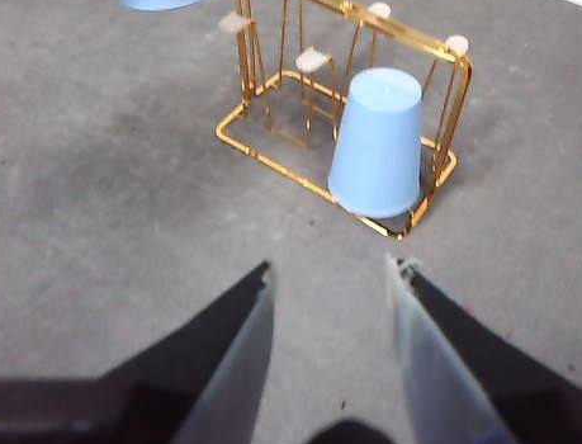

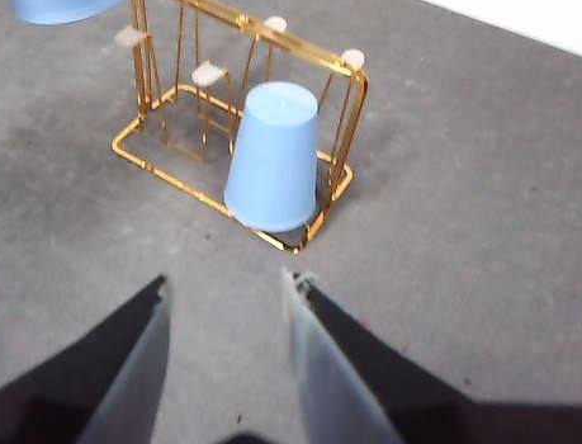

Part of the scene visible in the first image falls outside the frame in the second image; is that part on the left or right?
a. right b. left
b. left
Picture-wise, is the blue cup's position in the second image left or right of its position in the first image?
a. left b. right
a. left
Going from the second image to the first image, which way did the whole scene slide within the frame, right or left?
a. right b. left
a. right
